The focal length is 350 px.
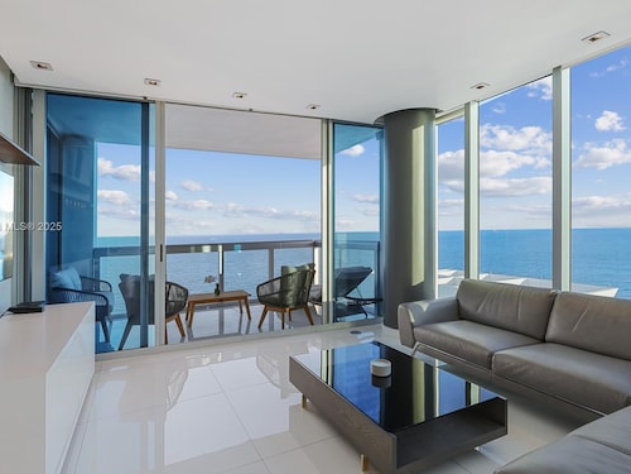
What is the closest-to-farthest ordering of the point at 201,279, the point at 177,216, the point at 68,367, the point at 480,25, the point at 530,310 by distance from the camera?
the point at 68,367, the point at 480,25, the point at 530,310, the point at 177,216, the point at 201,279

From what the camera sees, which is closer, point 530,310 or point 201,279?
point 530,310

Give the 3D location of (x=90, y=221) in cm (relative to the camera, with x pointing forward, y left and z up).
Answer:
(339, 223, 15)

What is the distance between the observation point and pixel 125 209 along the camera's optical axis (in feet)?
11.5

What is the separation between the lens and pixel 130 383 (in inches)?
114

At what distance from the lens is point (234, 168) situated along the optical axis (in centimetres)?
833

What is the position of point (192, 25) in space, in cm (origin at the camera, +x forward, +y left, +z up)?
(223, 81, 138)

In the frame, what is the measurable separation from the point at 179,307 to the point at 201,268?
127 centimetres

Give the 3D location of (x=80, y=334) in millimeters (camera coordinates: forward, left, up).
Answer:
(2315, 1581, -649)

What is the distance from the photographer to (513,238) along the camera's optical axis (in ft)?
12.5

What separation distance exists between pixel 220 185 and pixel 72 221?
498cm

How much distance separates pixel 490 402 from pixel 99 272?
3.49m

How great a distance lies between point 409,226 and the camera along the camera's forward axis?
419 cm

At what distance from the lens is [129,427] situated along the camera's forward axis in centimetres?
224

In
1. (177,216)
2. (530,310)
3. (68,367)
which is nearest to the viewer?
(68,367)

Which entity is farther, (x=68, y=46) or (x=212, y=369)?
(x=212, y=369)

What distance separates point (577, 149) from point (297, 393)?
319 centimetres

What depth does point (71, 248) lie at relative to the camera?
3357mm

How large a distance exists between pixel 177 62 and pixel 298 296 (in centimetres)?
285

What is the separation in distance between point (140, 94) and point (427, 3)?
273 centimetres

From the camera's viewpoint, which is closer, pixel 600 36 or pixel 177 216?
pixel 600 36

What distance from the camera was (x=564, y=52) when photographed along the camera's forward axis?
9.00 ft

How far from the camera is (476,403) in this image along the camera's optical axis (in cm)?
200
